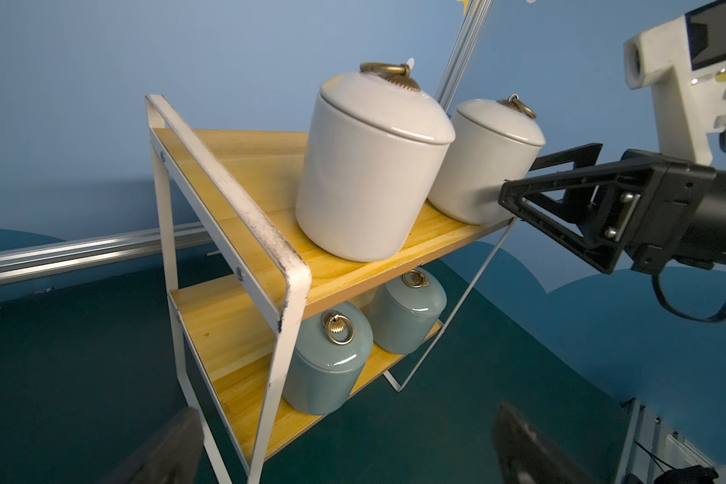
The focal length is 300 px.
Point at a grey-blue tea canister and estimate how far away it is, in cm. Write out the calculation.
Position in the image: (409, 302)
Endpoints: (380, 346), (428, 272)
Size in the image = sqrt((428 - 380)**2 + (346 - 272)**2) = 88 px
Real size ~ 9.6 cm
Distance from the camera = focal length * real size / size in the image = 300 * 9.6 / 88 = 32.7 cm
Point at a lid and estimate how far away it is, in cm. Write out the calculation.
Position in the image: (377, 95)
Endpoints: (341, 75), (449, 119)
Size in the image = sqrt((449 - 341)**2 + (119 - 75)**2) = 117 px
Real size ~ 5.7 cm
Distance from the camera = focal length * real size / size in the image = 300 * 5.7 / 117 = 14.6 cm
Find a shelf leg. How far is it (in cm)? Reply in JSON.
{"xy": [394, 385], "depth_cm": 49.4}
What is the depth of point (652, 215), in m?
0.167
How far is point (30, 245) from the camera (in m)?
0.426
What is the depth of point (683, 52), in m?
0.178
